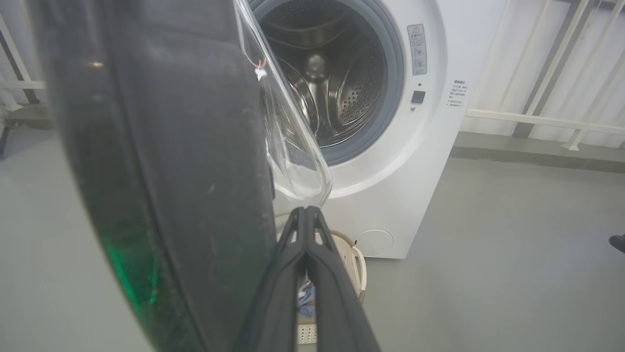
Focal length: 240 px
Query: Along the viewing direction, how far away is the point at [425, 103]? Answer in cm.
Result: 46.4 centimetres
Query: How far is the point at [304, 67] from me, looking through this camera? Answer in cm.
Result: 67.3 centimetres
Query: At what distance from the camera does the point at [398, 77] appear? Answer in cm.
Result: 44.3 centimetres
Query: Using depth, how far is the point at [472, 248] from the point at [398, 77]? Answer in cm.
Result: 61.3 centimetres
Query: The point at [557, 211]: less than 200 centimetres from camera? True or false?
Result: true
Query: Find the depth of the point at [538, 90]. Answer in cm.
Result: 119.9 centimetres
